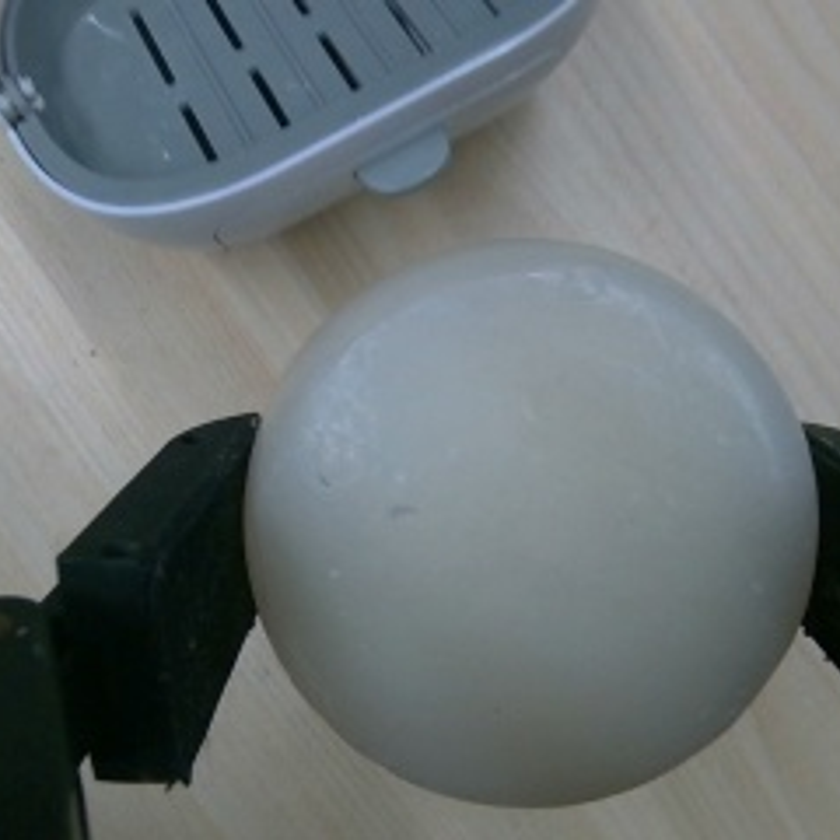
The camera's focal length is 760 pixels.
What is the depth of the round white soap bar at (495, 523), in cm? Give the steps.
Real span ≈ 6.2 cm
Opposite edges: (246, 523), (813, 523)
Apparent span = 813 - 246 = 567 px
Distance = focal length × real span / apparent span = 760 × 6.2 / 567 = 8.3 cm
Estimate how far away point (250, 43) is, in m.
0.156
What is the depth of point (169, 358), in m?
0.194
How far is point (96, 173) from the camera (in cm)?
15.1
